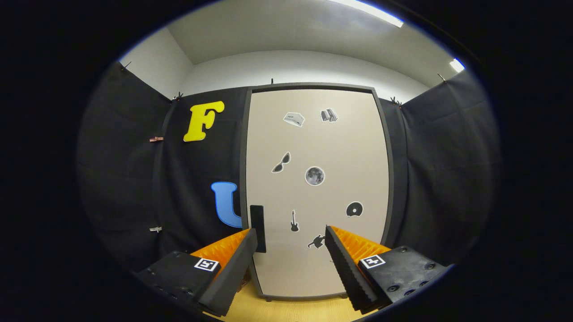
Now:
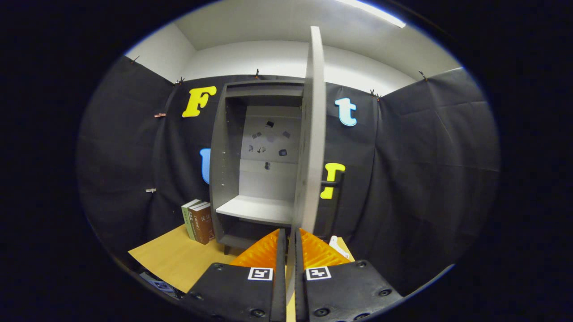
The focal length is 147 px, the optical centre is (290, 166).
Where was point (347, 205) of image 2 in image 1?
hidden
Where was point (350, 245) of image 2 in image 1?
hidden
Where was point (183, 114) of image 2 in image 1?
[185, 138]
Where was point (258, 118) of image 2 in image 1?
hidden
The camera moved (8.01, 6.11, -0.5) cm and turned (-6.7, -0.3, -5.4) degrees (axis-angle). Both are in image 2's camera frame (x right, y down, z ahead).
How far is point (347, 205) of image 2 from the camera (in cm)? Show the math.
In image 1: hidden, so can't triangulate
Depth by eye ≈ 109.4 cm
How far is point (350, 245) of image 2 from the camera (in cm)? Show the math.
In image 1: hidden, so can't triangulate
Depth by eye ≈ 112.8 cm
